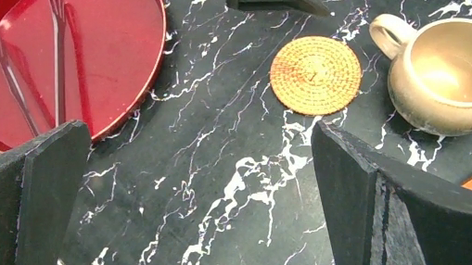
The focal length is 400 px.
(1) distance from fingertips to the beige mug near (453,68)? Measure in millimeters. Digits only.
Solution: 355
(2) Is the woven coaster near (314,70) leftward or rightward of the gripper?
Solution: right
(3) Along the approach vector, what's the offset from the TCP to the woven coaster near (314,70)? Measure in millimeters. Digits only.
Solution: 216
